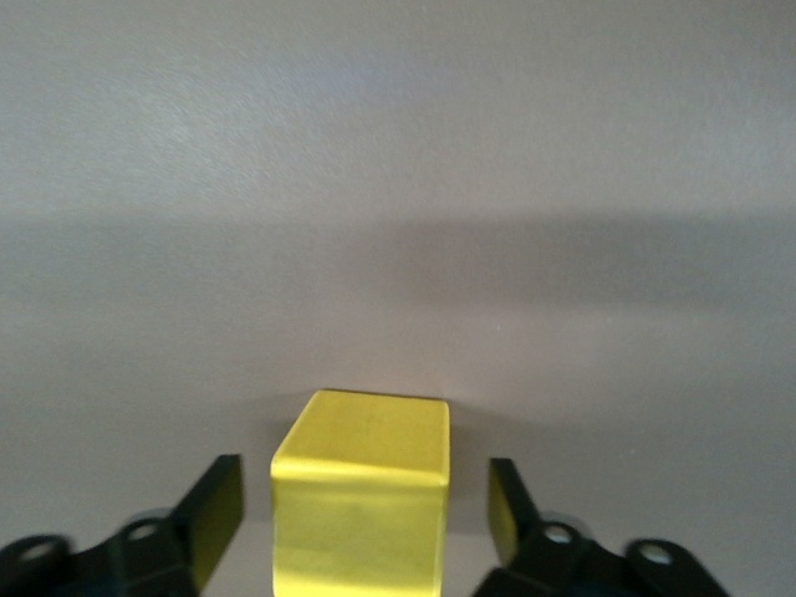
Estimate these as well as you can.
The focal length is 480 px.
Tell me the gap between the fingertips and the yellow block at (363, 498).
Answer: about 37 mm
